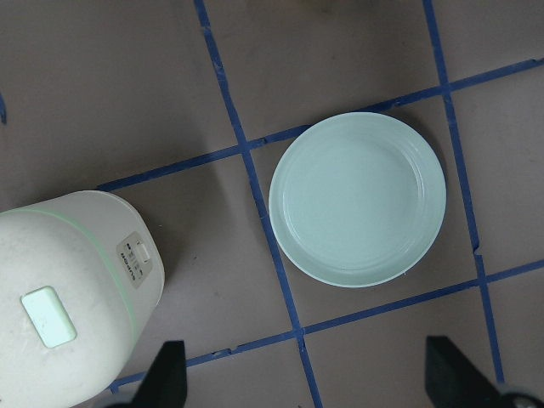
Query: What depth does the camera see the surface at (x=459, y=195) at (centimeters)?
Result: 47.1 centimeters
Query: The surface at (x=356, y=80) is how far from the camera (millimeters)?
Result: 444 millimeters
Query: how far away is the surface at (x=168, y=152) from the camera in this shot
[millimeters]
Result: 451 millimeters
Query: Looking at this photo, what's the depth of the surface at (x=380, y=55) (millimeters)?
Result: 440 millimeters
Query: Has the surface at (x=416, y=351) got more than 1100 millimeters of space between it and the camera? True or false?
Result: False
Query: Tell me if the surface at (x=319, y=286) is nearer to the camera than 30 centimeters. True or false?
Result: False
